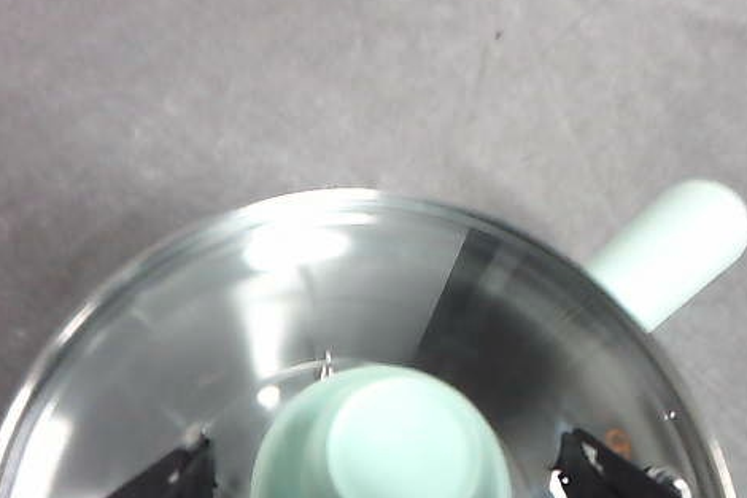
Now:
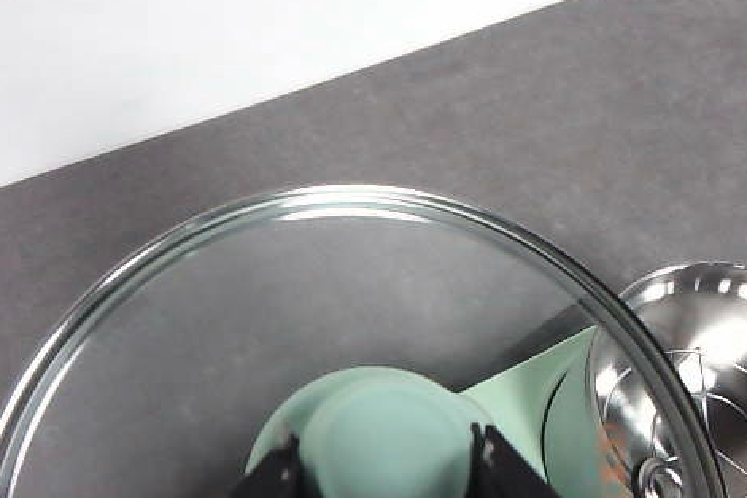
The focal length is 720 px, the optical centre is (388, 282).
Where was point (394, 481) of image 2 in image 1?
moved
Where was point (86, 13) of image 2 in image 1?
out of view
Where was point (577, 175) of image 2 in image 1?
[170, 86]
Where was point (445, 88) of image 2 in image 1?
out of view
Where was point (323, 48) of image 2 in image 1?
out of view
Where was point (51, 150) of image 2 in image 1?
out of view
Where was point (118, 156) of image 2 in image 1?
out of view
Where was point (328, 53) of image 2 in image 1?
out of view
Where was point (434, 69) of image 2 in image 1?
out of view
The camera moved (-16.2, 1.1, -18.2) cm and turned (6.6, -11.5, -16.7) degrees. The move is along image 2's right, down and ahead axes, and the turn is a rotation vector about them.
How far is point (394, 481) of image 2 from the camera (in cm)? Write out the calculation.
In image 1: it moved, so can't triangulate
Estimated depth ≈ 10.9 cm
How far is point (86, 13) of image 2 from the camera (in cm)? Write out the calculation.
In image 1: out of view, so can't triangulate
Estimated depth ≈ 46.3 cm
